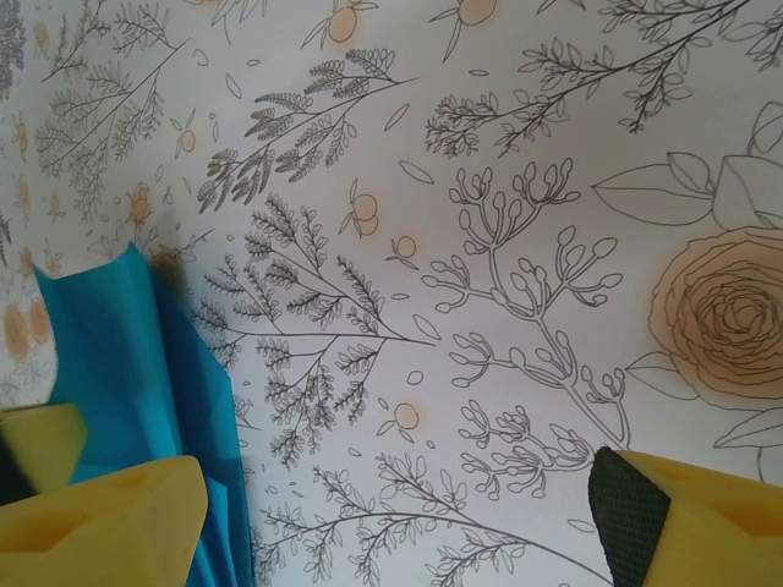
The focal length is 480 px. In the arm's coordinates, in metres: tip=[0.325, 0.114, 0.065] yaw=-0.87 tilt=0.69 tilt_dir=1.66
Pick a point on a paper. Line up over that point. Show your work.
Paper: pixel (122, 355)
Going straight down, the gripper lands at: (503, 404)
Offset right in the picture ≈ -0.151 m
Offset up in the picture ≈ 0.006 m
Picture right, in the arm's axes = (cos(yaw), sin(yaw)) = (cos(-0.87), sin(-0.87)) = (0.645, -0.764)
Picture up, in the arm's axes = (-sin(yaw), cos(yaw)) = (0.764, 0.645)
Move = offset right * picture right + offset up * picture up = -0.151 * (0.645, -0.764) + 0.006 * (0.764, 0.645) = (-0.093, 0.119) m
Goal = tip + move = (0.325, 0.114) + (-0.093, 0.119) = (0.232, 0.233) m
Distance to move = sqrt((-0.093)^2 + 0.119^2) = 0.151 m
Lined up before moving (within 0.02 m)? 0.151 >= 0.02, so no
